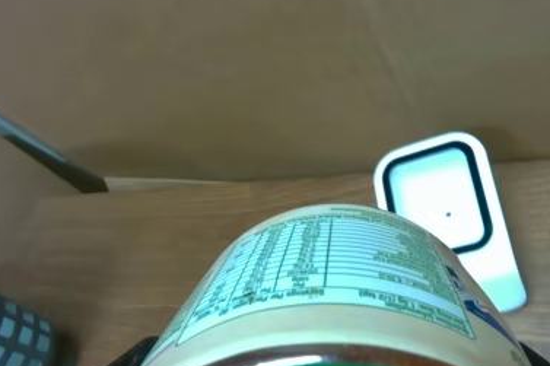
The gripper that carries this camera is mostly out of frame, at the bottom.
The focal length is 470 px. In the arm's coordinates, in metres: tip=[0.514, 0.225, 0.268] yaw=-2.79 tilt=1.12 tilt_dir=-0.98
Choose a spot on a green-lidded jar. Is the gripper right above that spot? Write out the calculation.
Green-lidded jar: at (337, 349)
Where the gripper would land: (337, 364)
Error right in the image ≈ 0.016 m
Error up in the image ≈ -0.009 m, after correcting for the viewing angle (in raw pixels, the point is above the landing spot)
Image right, in the arm's axes = (cos(yaw), sin(yaw)) = (cos(-2.79), sin(-2.79)) = (-0.939, -0.344)
Image up, in the arm's axes = (-sin(yaw), cos(yaw)) = (0.344, -0.939)
Move = error right · image right + error up · image up = 0.016 · (-0.939, -0.344) + (-0.009) · (0.344, -0.939) = (-0.018, 0.003) m
Target = tip + move = (0.514, 0.225) + (-0.018, 0.003) = (0.496, 0.228) m
Distance to move = √((-0.018)² + 0.003²) = 0.018 m
Lined up (within 0.02 m)? 0.018 < 0.02, so yes
